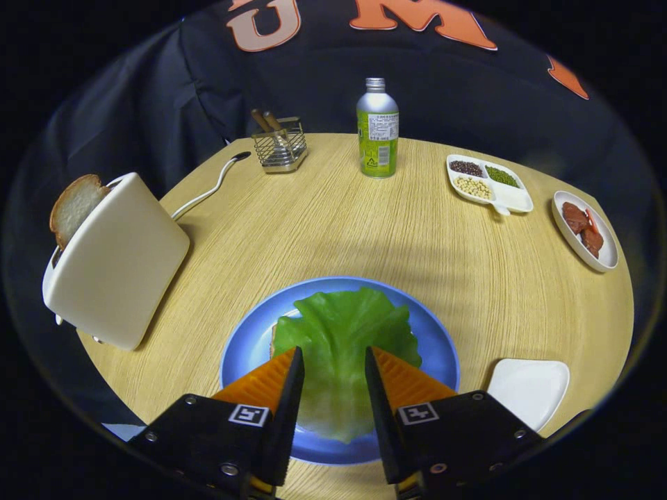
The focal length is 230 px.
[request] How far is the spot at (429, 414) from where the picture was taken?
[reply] approx. 2 inches
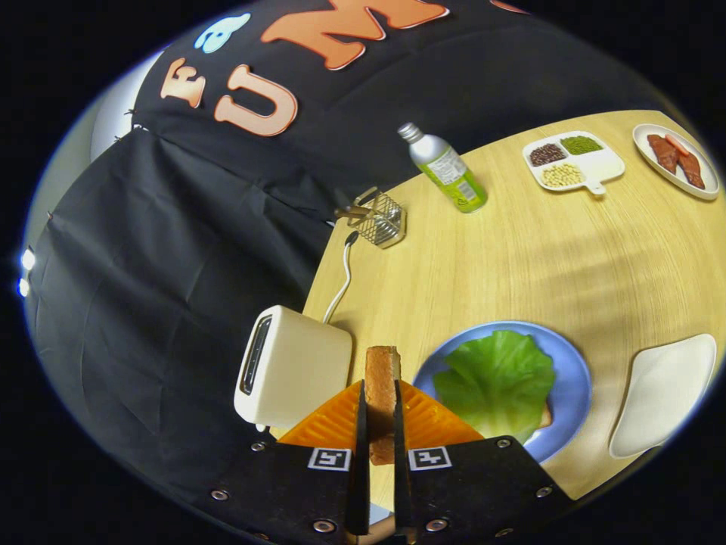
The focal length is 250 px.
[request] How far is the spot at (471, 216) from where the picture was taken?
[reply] approx. 15 inches
